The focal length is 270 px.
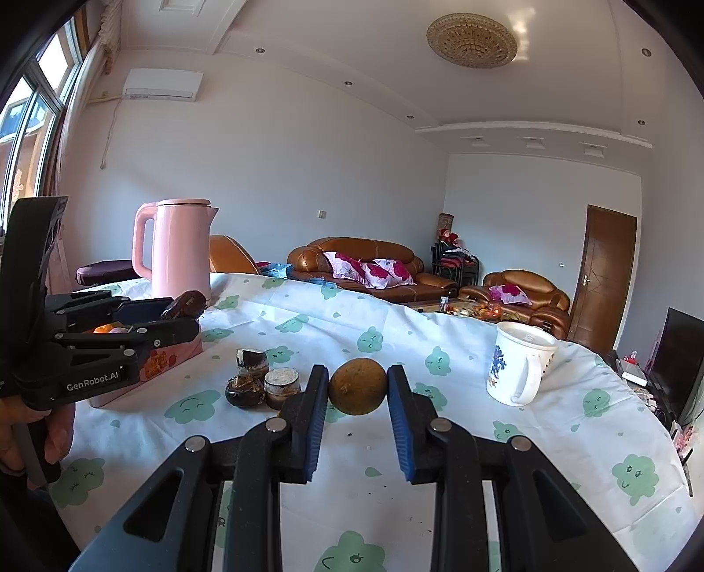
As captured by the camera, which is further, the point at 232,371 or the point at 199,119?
the point at 199,119

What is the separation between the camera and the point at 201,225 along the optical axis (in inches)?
18.32

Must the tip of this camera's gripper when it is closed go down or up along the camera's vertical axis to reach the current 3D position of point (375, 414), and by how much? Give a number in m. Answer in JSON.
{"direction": "down", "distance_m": 0.083}

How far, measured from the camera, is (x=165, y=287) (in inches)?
17.73

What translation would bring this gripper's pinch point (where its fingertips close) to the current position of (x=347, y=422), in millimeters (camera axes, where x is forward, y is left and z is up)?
(126, 9, -85)

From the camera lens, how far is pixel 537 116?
2.228 meters

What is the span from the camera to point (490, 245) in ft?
13.022

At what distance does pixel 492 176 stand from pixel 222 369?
15.842 ft

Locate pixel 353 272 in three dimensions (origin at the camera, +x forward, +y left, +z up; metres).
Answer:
(2.640, 0.012, 0.302)

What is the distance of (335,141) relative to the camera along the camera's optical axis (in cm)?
288.8

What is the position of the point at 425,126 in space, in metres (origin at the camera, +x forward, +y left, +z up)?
(3.487, -1.107, 2.782)

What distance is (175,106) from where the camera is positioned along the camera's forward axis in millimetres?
1615

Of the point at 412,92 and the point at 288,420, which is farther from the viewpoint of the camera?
the point at 412,92

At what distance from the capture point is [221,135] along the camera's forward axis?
80.56 inches

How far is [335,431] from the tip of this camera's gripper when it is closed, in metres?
0.143

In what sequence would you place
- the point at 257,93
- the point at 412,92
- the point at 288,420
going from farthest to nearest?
1. the point at 412,92
2. the point at 257,93
3. the point at 288,420

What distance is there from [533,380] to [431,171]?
4674mm

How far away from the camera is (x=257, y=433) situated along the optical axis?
71mm

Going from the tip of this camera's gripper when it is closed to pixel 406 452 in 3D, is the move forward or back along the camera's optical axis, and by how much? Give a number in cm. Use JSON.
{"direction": "back", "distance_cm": 5.7}

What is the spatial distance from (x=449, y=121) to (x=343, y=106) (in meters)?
1.606

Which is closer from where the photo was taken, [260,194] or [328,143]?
[260,194]

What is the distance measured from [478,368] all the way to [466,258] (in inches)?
154.71

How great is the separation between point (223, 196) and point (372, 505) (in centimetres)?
276.4

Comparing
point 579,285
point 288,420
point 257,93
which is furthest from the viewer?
point 579,285

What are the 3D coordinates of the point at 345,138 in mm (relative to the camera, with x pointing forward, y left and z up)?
(2962, 121, 2072)

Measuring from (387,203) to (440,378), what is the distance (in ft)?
12.034

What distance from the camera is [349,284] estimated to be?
8.024 feet
